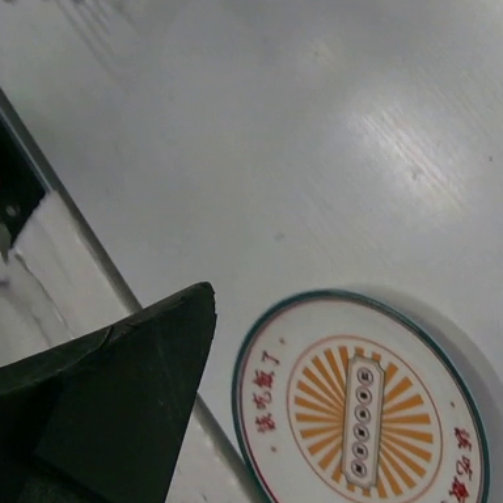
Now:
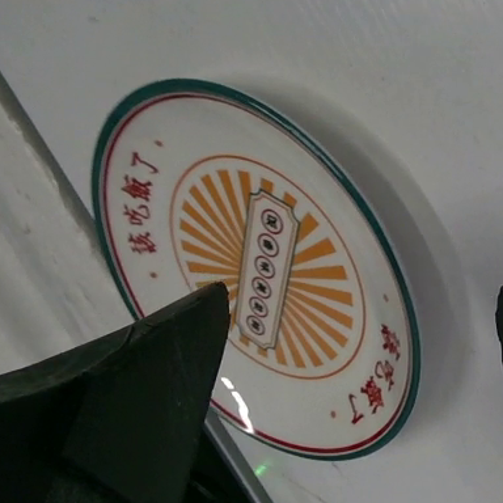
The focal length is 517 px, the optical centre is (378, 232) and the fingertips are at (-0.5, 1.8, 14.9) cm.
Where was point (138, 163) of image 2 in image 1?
[266, 358]
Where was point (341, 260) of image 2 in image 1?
[417, 389]
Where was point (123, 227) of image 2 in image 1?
[252, 412]
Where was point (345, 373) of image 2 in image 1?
[434, 485]
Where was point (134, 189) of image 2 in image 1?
[261, 380]
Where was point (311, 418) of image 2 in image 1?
out of view
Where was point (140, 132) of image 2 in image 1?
[269, 336]
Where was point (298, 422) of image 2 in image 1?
out of view
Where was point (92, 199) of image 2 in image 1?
[231, 399]
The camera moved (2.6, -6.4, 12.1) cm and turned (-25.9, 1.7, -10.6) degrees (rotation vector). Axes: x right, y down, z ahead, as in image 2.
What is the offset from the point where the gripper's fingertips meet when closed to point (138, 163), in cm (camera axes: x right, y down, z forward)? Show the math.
In image 1: (266, 358)
Lens distortion: small
With the camera's turn undone = (266, 358) rotated by (25.9, -1.7, 10.6) degrees = (250, 97)
Parallax in x = 250 - 138 = 112 px
Pixels from centre = 250 - 378 = -128 px
Depth = (focal length · move right - pixels from centre · move ahead) / parallax = (517 · 2.6 - (-128) · 12.1) / 112 = (1344.2 - (-1548.8)) / 112 = 2893 / 112 = 25.8 cm
Right of the camera = (x - centre x) · depth / focal length = (138 - 378) · 25.8 / 517 = -12.0 cm
Down from the camera = (y - centre y) · depth / focal length = (163 - 232) · 25.8 / 517 = -3.4 cm
From the fingertips = (right, down, depth) - fingertips = (-12.0, -3.4, 25.8) - (-0.5, 1.8, 14.9) = (-11.5, -5.2, 10.9) cm
Between the fingers? no
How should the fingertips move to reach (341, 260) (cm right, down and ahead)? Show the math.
In image 1: (417, 389)
Lens distortion: small
With the camera's turn undone = (417, 389) rotated by (25.9, -1.7, 10.6) degrees = (393, 154)
Parallax in y = 154 - 260 = -106 px
Pixels from centre = 154 - 232 = -78 px
Depth = (focal length · move down - pixels from centre · move ahead) / parallax = (517 · (-6.4) - (-78) · 12.1) / (-106) = (-3308.8 - (-943.8)) / (-106) = -2365 / (-106) = 22.3 cm
Right of the camera = (x - centre x) · depth / focal length = (341 - 378) · 22.3 / 517 = -1.6 cm
Down from the camera = (y - centre y) · depth / focal length = (260 - 232) · 22.3 / 517 = 1.2 cm
From the fingertips = (right, down, depth) - fingertips = (-1.6, 1.2, 22.3) - (-0.5, 1.8, 14.9) = (-1.1, -0.6, 7.4) cm
Between the fingers? no
